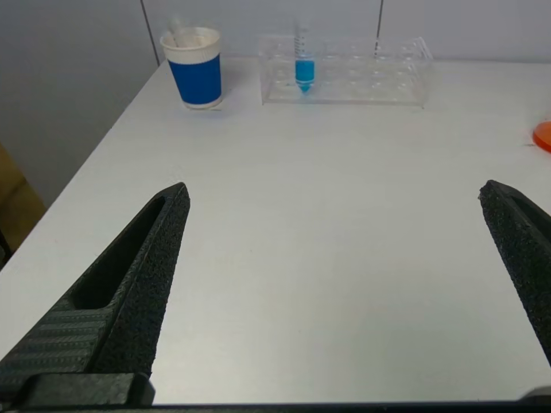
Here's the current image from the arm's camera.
How long do you think the cup @ (192, 59) is in centimeters?
approx. 11.3 cm
I'm curious how wide the cup @ (192, 59) is. Use centimeters.
approx. 6.3 cm
In this picture, how far from the camera is the cup @ (192, 59) in centimeters?
approx. 47.6 cm
